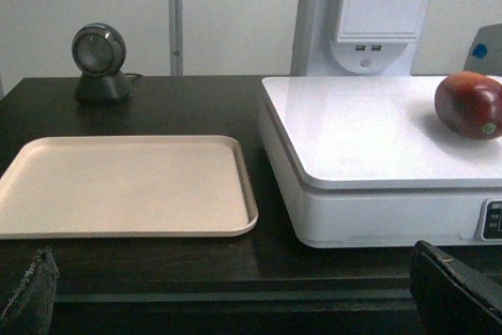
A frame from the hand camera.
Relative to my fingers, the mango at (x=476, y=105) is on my right.
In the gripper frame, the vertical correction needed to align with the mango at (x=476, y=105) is 8.2cm down.
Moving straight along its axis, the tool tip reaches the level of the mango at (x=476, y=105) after 30.0cm.
